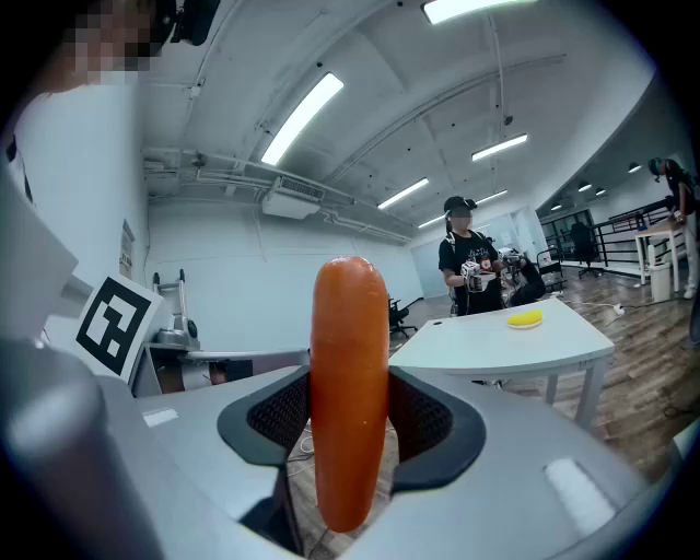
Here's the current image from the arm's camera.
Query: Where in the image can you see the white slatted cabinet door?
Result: I'd need a view that shows the white slatted cabinet door, and this one doesn't.
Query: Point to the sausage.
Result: (351, 394)
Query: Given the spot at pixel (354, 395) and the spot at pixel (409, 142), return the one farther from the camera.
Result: Looks like the spot at pixel (409, 142).
